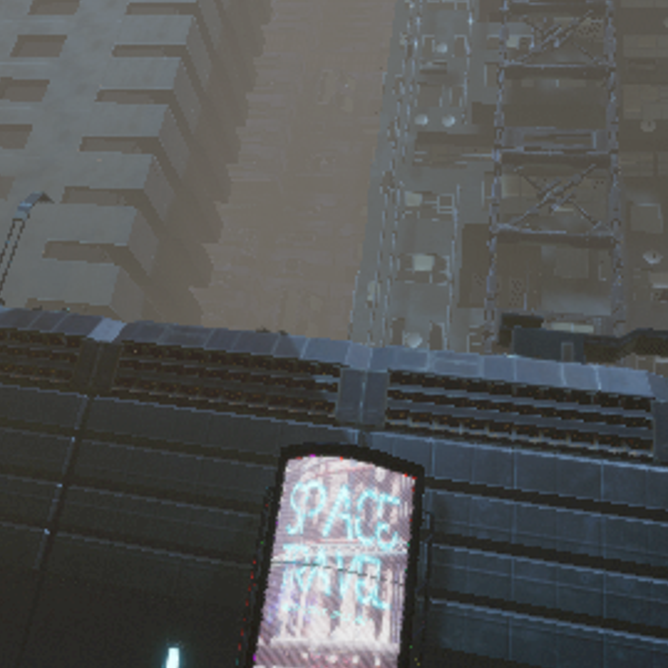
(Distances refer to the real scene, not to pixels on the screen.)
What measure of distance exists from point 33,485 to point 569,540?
1046cm

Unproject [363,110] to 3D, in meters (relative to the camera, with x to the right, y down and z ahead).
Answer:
(2.71, -22.12, 76.32)

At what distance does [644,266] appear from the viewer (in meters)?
32.2

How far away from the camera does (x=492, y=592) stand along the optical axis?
14.9 meters

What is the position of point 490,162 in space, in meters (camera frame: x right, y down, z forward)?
(6.34, -7.22, 32.96)

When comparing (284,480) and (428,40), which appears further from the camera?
(428,40)

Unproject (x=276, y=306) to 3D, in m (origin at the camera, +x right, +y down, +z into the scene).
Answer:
(-5.11, -2.59, 67.64)

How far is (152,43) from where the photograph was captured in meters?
39.6

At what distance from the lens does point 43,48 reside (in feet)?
135

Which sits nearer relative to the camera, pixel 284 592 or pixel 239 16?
pixel 284 592

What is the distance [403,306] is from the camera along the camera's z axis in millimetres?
32636

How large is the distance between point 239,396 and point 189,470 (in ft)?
6.49

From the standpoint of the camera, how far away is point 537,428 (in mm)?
16384

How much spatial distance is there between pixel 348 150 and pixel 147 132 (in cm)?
3943

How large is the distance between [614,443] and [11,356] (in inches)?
513

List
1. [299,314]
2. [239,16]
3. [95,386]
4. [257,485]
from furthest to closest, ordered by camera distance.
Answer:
1. [299,314]
2. [239,16]
3. [95,386]
4. [257,485]

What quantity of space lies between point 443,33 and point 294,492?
94.1 ft

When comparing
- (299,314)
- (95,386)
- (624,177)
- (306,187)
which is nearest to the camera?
(95,386)

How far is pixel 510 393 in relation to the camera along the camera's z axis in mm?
16714

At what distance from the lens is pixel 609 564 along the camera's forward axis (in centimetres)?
1504

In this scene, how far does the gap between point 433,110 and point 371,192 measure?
4912mm

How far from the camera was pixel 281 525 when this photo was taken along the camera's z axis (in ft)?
51.6

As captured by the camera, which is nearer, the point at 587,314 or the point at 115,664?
the point at 115,664
